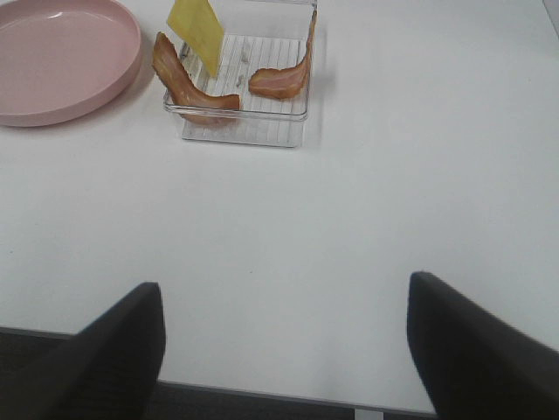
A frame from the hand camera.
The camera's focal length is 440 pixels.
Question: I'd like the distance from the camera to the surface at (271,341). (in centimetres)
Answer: 32.4 centimetres

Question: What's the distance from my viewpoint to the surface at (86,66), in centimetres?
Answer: 48.3 centimetres

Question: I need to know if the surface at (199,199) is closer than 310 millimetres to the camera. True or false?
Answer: false

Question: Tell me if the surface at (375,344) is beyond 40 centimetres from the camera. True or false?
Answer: false

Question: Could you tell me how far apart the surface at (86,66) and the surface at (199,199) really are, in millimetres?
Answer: 221 millimetres

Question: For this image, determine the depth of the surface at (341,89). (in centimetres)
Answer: 47.6 centimetres

